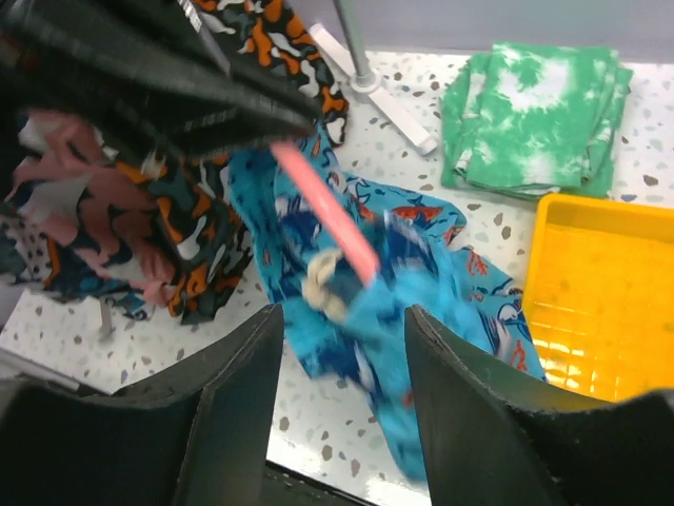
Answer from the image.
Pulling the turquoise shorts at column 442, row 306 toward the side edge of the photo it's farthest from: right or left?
Left

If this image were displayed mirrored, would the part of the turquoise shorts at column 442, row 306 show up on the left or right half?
Left

